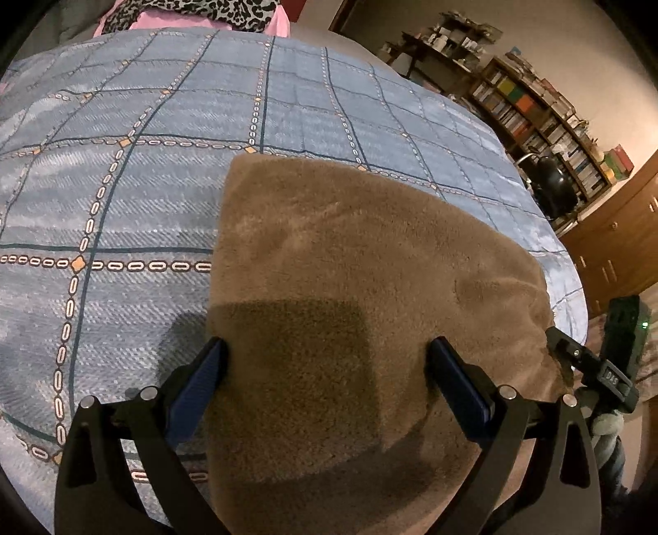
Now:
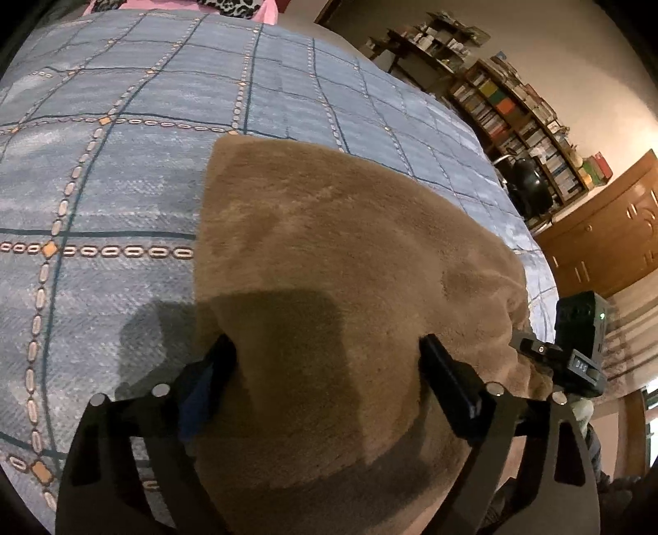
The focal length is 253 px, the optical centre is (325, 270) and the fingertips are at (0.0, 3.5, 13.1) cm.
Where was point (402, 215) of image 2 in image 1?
[410, 228]
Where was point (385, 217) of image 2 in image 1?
[392, 231]
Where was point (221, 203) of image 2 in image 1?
[235, 219]
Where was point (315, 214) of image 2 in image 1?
[321, 230]
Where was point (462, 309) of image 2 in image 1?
[475, 316]
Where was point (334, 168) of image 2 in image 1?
[343, 185]
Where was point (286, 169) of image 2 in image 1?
[296, 187]
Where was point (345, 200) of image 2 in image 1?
[351, 216]
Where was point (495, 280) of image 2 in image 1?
[511, 286]
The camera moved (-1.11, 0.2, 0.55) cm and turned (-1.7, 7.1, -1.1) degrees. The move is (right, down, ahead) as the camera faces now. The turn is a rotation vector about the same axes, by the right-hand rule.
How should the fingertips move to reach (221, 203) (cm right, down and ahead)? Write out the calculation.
Match in image 1: (235, 219)
Lens distortion: too large to triangulate
Depth ≈ 11.3 cm
Right of the camera ≈ -5.1 cm
Down from the camera ≈ -3.3 cm
Offset = (right, down, depth) − fingertips = (-5.1, -3.3, 11.3) − (0.0, 3.5, 13.1) = (-5.1, -6.8, -1.8) cm
Would the fingertips close on that exact spot? no
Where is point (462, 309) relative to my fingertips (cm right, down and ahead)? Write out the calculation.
Match in image 1: (475, 316)
Lens distortion: too large to triangulate
Depth ≈ 14.8 cm
Right of the camera ≈ 9.0 cm
Down from the camera ≈ 2.5 cm
Offset = (right, down, depth) − fingertips = (9.0, 2.5, 14.8) − (0.0, 3.5, 13.1) = (9.0, -1.0, 1.7) cm
Would the fingertips close on that exact spot? no
